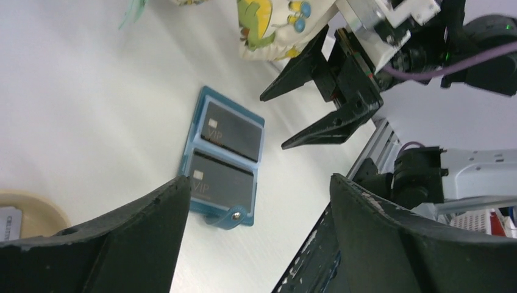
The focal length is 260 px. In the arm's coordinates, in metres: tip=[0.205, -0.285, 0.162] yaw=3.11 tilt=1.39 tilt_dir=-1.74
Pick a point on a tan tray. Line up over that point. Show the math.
Tan tray: pixel (36, 210)
Going straight down, the gripper lands at: (163, 222)
Offset right in the image ≈ -0.097 m
Offset up in the image ≈ -0.005 m (as if seen from straight overhead; perspective puts the point's pixel above the landing spot)
Image right, in the arm's axes = (cos(yaw), sin(yaw)) = (cos(3.11), sin(3.11)) = (-1.000, 0.032)
Image up, in the arm's axes = (-sin(yaw), cos(yaw)) = (-0.032, -1.000)
Move = offset right * image right + offset up * image up = -0.097 * (-1.000, 0.032) + (-0.005) * (-0.032, -1.000) = (0.097, 0.002) m
Goal = tip + move = (0.205, -0.285) + (0.097, 0.002) = (0.302, -0.283) m
Distance to move = sqrt(0.097^2 + 0.002^2) = 0.097 m
Lined up before the move (within 0.02 m)? 0.097 >= 0.02, so no
